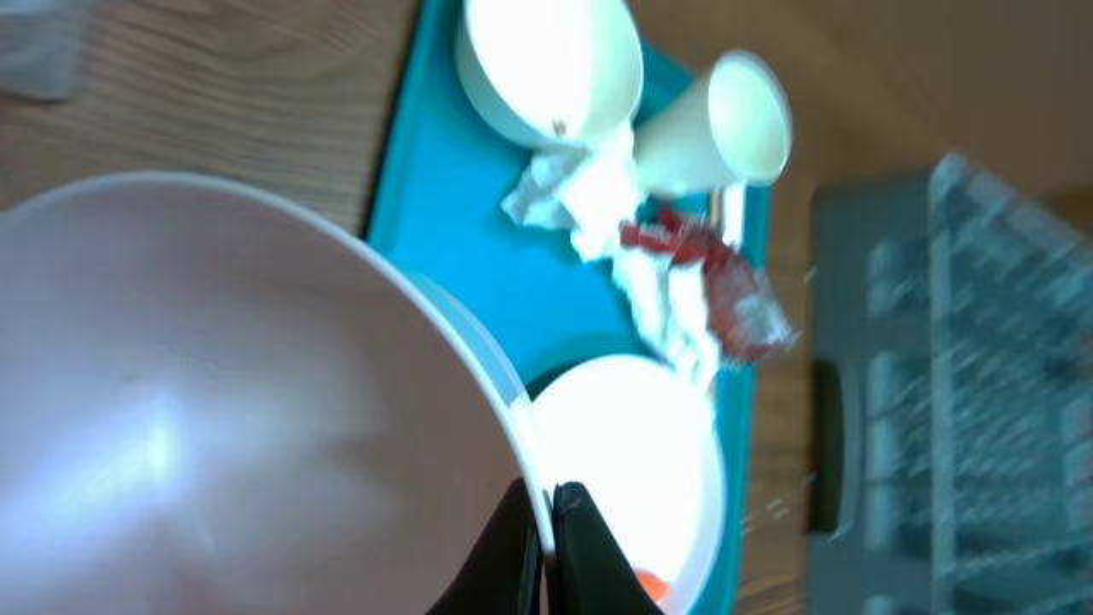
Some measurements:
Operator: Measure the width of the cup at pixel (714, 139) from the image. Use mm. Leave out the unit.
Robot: 66
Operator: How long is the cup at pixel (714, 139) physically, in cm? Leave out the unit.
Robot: 9.8
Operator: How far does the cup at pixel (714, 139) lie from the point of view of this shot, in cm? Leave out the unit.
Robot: 32.4
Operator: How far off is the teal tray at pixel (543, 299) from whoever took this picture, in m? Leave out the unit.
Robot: 0.349
